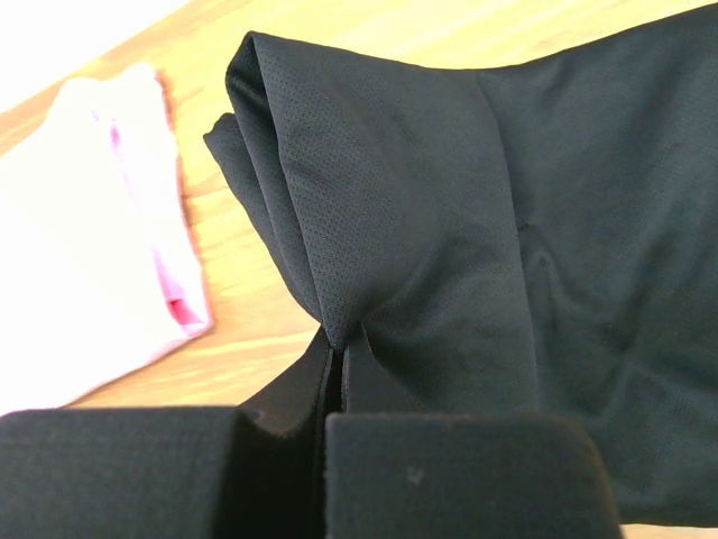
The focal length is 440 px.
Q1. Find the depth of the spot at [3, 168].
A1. 33.2 cm

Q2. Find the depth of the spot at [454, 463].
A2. 3.1 cm

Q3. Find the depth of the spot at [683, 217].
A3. 18.3 cm

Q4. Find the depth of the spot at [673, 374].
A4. 18.4 cm

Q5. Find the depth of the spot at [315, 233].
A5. 11.5 cm

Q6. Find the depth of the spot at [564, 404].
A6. 19.5 cm

